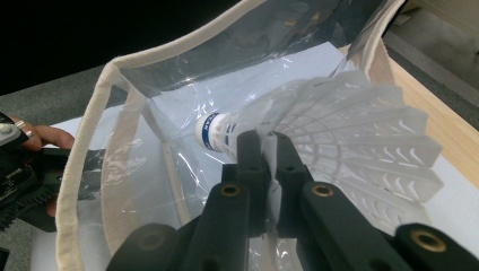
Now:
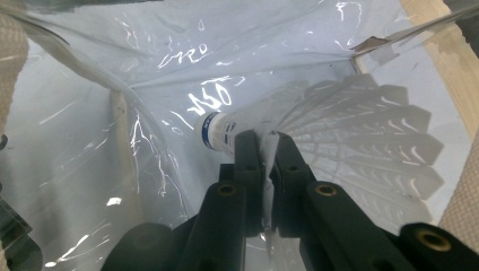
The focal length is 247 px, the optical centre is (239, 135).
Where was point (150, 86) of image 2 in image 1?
[185, 138]
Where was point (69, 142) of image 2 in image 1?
[138, 180]
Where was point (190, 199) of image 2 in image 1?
hidden
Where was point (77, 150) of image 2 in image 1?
[144, 184]
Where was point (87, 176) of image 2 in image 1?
[151, 200]
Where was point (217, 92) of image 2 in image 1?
hidden
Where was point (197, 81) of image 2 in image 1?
hidden
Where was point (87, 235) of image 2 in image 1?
hidden
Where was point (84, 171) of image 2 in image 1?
[149, 196]
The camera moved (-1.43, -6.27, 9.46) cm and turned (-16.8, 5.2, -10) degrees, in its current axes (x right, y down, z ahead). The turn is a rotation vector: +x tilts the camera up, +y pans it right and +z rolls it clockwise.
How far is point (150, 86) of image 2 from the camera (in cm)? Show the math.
In image 1: (185, 138)
Lens distortion: small
Corrected for the turn = (185, 138) rotated by (16.8, -5.2, 10) degrees = (165, 51)
Shift in y = 51 - 86 = -35 px
Pixels from centre = 51 - 135 = -84 px
Depth = (focal length * move down - pixels from centre * move ahead) / shift = (247 * (-6.27) - (-84) * 9.46) / (-35) = (-1548.69 - (-794.64)) / (-35) = -754.05 / (-35) = 21.5 cm
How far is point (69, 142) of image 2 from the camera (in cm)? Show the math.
In image 1: (138, 180)
Lens distortion: small
Corrected for the turn = (138, 180) rotated by (16.8, -5.2, 10) degrees = (110, 87)
Shift in y = 87 - 142 = -55 px
Pixels from centre = 87 - 135 = -48 px
Depth = (focal length * move down - pixels from centre * move ahead) / shift = (247 * (-6.27) - (-48) * 9.46) / (-55) = (-1548.69 - (-454.08)) / (-55) = -1094.61 / (-55) = 19.9 cm
